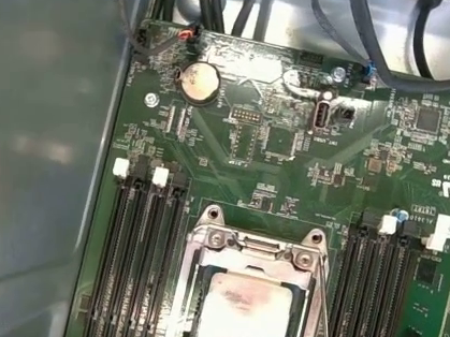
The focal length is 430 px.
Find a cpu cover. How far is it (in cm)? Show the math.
Position in the image: (247, 248)
Endpoints: (174, 296), (317, 327)
Apparent size = √((317 - 174)² + (327 - 296)²) = 146 px
Actual size ≈ 7.7 cm
Depth = focal length · actual size / apparent size = 430 · 7.7 / 146 = 22.7 cm
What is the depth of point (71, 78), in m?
0.17
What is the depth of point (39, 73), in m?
0.14
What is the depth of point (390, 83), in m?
0.21
